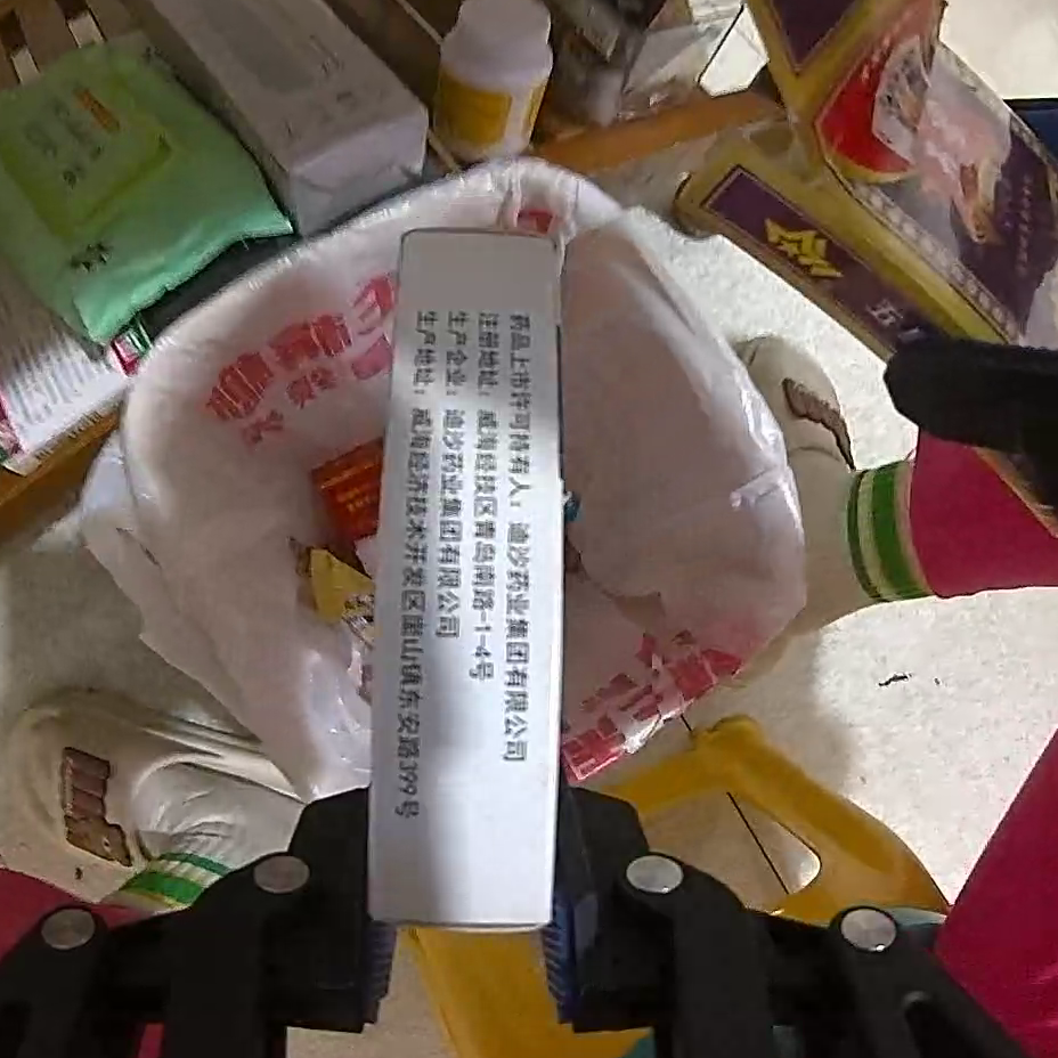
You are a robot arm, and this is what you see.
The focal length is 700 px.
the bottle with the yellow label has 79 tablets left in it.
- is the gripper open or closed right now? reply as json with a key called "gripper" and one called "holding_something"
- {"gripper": "closed", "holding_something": true}
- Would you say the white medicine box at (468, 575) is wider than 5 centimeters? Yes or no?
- no
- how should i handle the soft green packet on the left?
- grip it gently, don't puncture it
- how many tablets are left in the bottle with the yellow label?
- 79 tablets
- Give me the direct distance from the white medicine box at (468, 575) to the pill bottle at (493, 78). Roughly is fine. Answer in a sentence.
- The white medicine box at (468, 575) and the pill bottle at (493, 78) are 27 centimeters apart.
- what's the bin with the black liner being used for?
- the liner is actually white with red printing, and it has some trash in it.
